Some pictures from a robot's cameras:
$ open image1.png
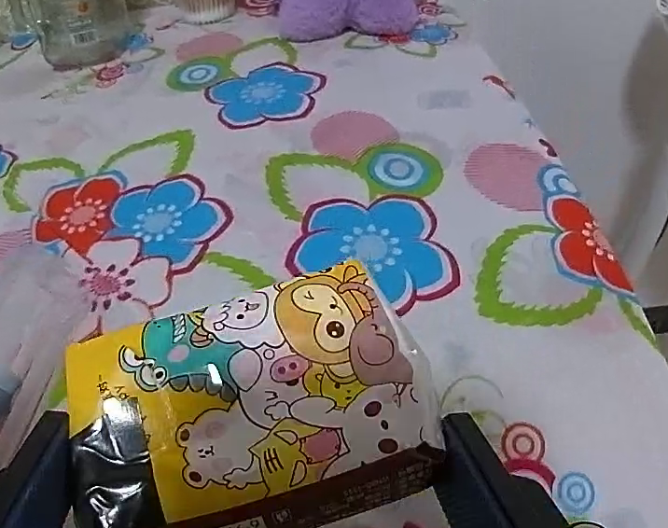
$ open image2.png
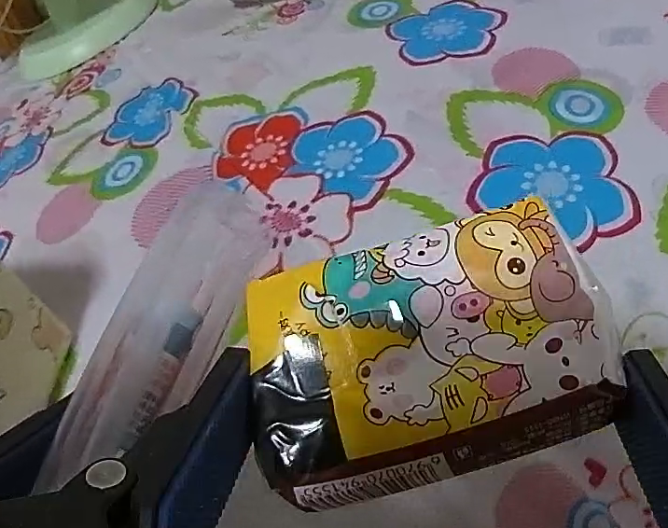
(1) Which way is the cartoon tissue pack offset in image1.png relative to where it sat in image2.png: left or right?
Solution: left
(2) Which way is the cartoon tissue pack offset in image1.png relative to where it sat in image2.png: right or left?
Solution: left
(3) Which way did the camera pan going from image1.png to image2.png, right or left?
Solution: left
